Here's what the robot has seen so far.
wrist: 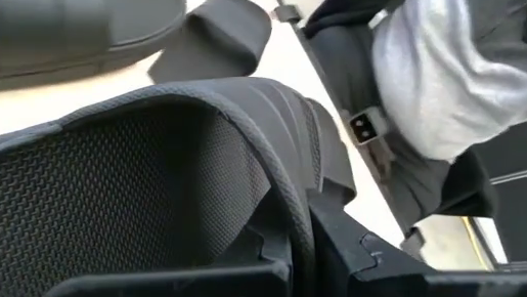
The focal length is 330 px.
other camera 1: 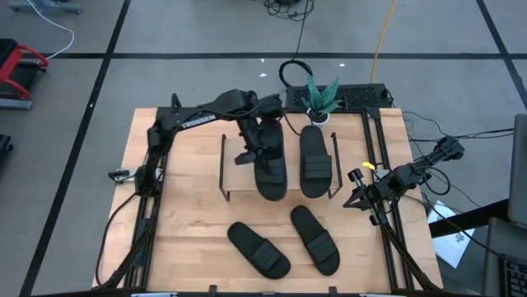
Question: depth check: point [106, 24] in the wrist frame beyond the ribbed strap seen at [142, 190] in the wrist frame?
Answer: yes

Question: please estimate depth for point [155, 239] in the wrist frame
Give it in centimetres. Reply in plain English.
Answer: Depth: 13.1cm.

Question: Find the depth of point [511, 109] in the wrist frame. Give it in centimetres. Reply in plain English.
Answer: Estimated at 70.9cm.

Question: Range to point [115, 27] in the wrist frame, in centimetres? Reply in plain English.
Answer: That's 17.3cm.

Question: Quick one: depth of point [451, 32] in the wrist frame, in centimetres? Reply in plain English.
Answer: Depth: 71.5cm.

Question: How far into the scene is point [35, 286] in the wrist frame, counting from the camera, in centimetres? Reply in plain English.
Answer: Point [35, 286] in the wrist frame sits about 11.1cm away.

